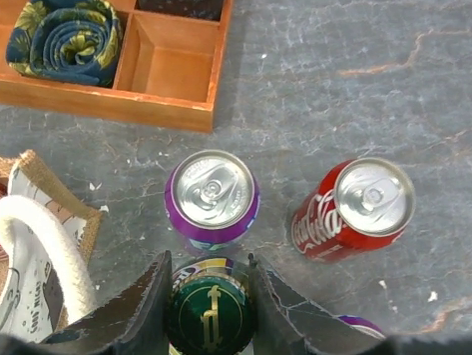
Does the red soda can at pixel (359, 210) measure less than 4 centimeters from side to side? True or false?

false

Estimate the camera's range to the purple can at pixel (211, 196).

25.1 centimeters

How far away from the viewer does the red soda can at pixel (359, 210) sit?

25.2 centimeters

